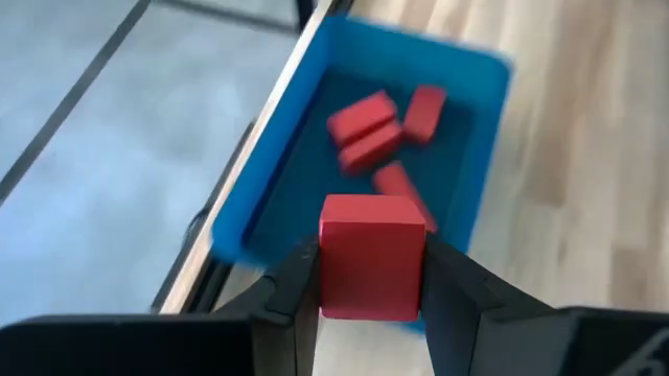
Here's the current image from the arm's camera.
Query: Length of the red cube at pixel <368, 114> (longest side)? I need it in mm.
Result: 67 millimeters
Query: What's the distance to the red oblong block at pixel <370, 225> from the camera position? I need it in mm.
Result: 92 millimeters
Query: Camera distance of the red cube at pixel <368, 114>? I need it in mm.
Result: 324 millimeters
